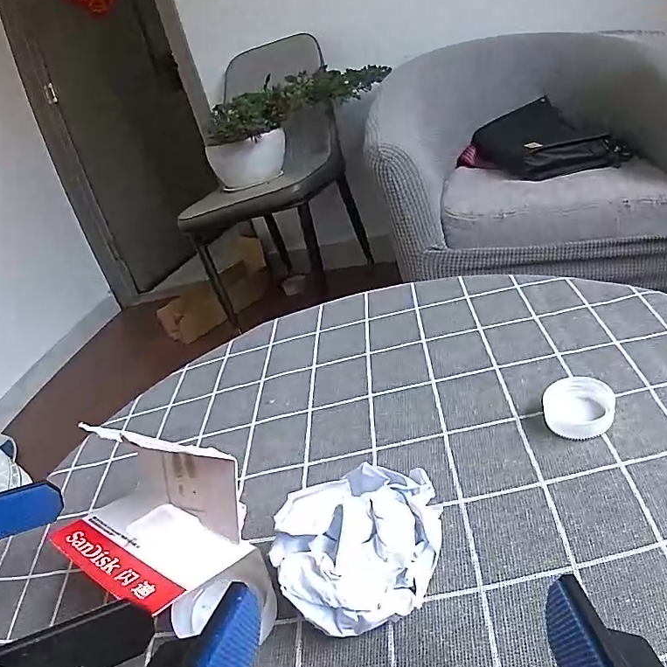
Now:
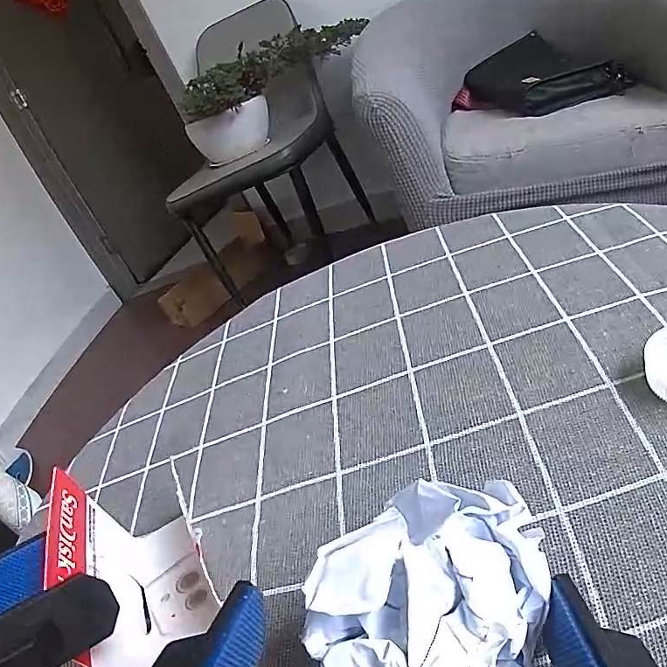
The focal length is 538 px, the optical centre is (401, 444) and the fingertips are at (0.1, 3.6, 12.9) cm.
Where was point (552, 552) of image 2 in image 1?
[449, 528]
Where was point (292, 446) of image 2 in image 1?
[272, 443]
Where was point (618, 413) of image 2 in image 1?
[518, 439]
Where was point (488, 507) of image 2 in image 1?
[406, 484]
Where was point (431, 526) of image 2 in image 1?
[366, 492]
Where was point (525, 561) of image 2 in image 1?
[426, 524]
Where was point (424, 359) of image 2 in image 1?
[382, 388]
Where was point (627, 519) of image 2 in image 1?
[508, 510]
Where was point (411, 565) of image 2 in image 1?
[347, 509]
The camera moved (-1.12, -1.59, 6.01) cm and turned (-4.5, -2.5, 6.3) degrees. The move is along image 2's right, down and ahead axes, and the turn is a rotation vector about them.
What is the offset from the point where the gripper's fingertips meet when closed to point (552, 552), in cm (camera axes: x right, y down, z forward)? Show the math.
In image 1: (449, 528)
Lens distortion: small
Corrected for the turn = (449, 528) rotated by (4.5, 2.5, -6.3) degrees = (479, 479)
Shift in x = 479 - 552 = -73 px
Pixels from centre = 479 - 401 = 78 px
Depth = (focal length × move right - pixels from centre × move ahead) / shift = (538 × (-1.12) - 78 × 6.01) / (-73) = (-602.56 - 468.78) / (-73) = -1071.34 / (-73) = 14.7 cm
Right of the camera ≈ 4.3 cm
Down from the camera ≈ 3.1 cm
From the fingertips = (right, down, depth) - fingertips = (4.3, 3.1, 14.7) - (0.1, 3.6, 12.9) = (4.2, -0.5, 1.8) cm
If I closed now, would that point be between the fingertips? no
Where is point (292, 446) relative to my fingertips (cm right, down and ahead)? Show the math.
In image 1: (272, 443)
Lens distortion: small
Corrected for the turn = (272, 443) rotated by (4.5, 2.5, -6.3) degrees = (295, 414)
Shift in y = 414 - 446 = -32 px
Pixels from centre = 414 - 444 = -30 px
Depth = (focal length × move down - pixels from centre × move ahead) / shift = (538 × (-1.59) - (-30) × 6.01) / (-32) = (-855.42 - (-180.3)) / (-32) = -675.12 / (-32) = 21.1 cm
Right of the camera = (x - centre x) × depth / focal length = (292 - 401) × 21.1 / 538 = -4.3 cm
Down from the camera = (y - centre y) × depth / focal length = (446 - 444) × 21.1 / 538 = 0.1 cm
From the fingertips = (right, down, depth) - fingertips = (-4.3, 0.1, 21.1) - (0.1, 3.6, 12.9) = (-4.4, -3.5, 8.2) cm
If I closed now, would that point be between the fingertips? no
